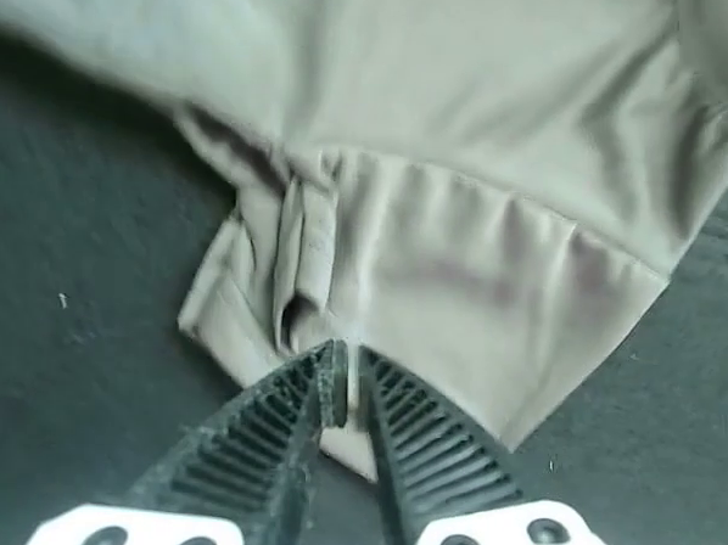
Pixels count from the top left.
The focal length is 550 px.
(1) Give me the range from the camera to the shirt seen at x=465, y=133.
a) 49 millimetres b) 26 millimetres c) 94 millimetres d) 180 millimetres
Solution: d
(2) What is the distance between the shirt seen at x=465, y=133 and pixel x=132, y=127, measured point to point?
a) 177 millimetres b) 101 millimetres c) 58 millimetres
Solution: b
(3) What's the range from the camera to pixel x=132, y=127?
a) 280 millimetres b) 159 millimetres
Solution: b
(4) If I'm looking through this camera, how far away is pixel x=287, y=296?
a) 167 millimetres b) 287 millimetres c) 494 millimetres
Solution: a
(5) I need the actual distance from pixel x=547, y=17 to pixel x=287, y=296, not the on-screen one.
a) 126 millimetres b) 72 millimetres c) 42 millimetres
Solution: a
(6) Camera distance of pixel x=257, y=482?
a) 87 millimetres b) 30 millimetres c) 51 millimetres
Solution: a
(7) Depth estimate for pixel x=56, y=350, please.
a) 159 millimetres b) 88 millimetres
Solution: a
